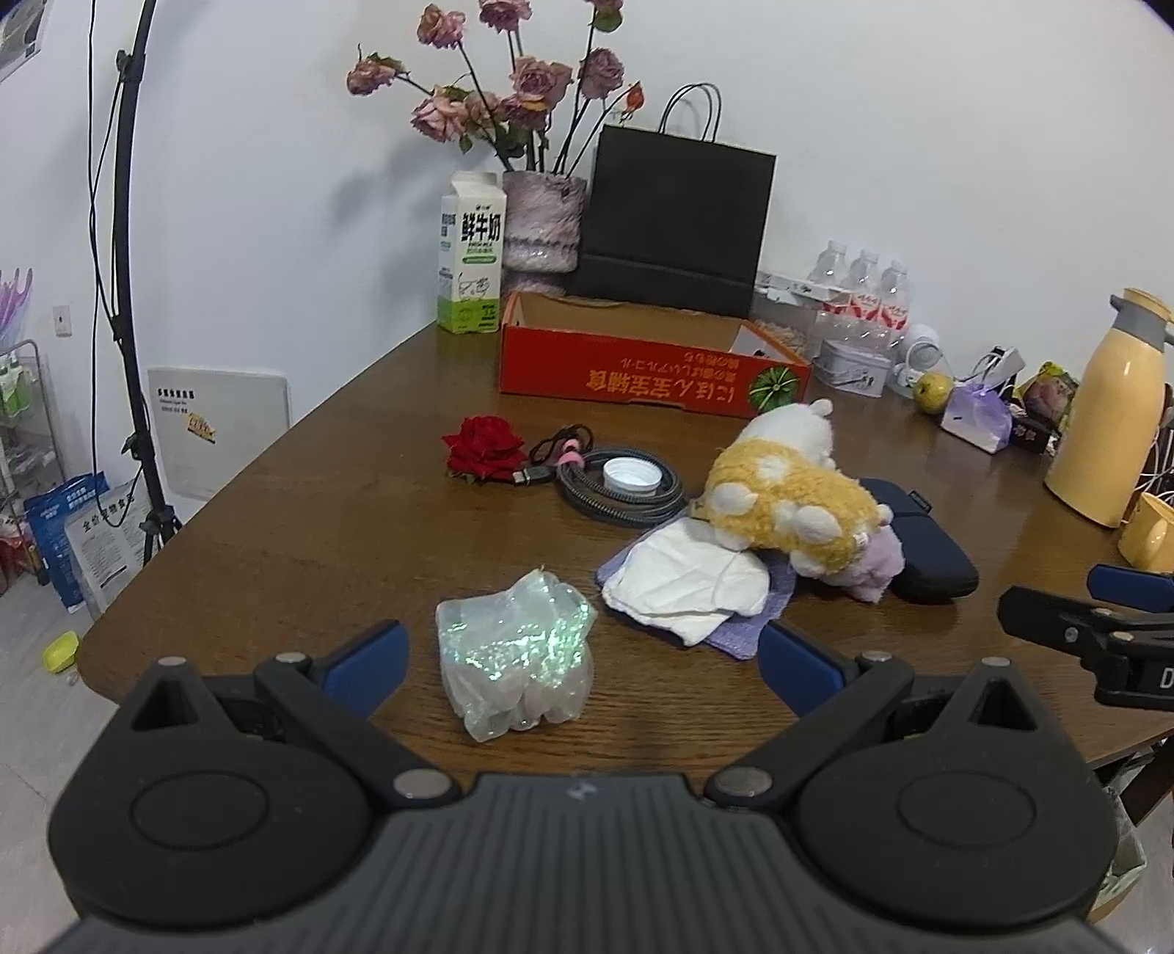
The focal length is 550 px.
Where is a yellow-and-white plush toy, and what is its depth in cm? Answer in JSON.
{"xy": [789, 492], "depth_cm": 27.8}
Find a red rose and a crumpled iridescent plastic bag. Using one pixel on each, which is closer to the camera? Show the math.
Red rose: pixel (483, 444), depth ≈ 37.0 cm
Crumpled iridescent plastic bag: pixel (513, 664), depth ≈ 18.0 cm
Depths: 18.0 < 37.0
Answer: crumpled iridescent plastic bag
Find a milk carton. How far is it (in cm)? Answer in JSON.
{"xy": [473, 253], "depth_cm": 69.1}
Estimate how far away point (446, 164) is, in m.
0.767
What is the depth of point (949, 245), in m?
0.752
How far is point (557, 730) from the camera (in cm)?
21.0
